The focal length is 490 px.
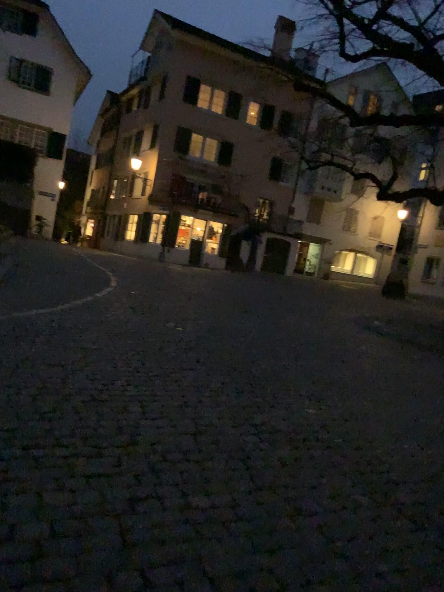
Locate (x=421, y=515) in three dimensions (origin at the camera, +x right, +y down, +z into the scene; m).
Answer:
(1.12, 1.27, 2.74)

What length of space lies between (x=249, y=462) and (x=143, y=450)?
0.66 metres

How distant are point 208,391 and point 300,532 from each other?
2.12 metres

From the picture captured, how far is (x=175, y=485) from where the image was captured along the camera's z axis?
259cm

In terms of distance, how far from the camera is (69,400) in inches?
139

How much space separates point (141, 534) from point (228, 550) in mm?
387

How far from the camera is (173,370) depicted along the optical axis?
4.90 meters

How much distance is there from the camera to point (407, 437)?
162 inches

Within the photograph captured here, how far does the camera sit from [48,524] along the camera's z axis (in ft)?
6.74

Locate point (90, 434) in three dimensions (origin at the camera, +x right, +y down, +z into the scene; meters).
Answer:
(-0.81, 0.90, 3.02)

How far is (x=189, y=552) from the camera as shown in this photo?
205 centimetres

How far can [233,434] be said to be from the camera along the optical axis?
11.4 feet

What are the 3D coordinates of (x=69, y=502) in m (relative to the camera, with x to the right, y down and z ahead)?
(-0.70, 0.98, 2.25)

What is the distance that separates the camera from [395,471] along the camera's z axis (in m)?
3.34

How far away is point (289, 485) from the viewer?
2.84 meters
